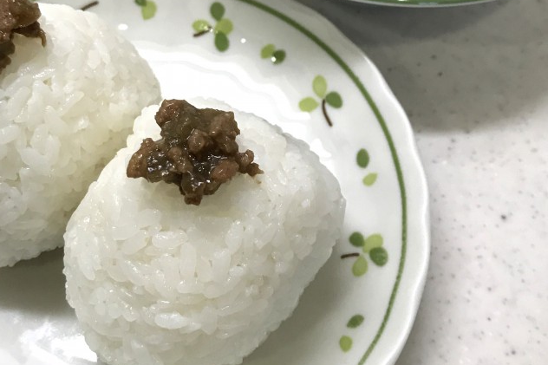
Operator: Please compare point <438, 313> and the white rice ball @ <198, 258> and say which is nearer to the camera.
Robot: The white rice ball @ <198, 258>
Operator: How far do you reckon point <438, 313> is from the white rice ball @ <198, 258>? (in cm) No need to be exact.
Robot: ~8 centimetres
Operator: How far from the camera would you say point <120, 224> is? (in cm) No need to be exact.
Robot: ~23 centimetres
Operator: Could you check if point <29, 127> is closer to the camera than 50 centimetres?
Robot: Yes
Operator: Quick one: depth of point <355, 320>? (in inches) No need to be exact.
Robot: ~10 inches
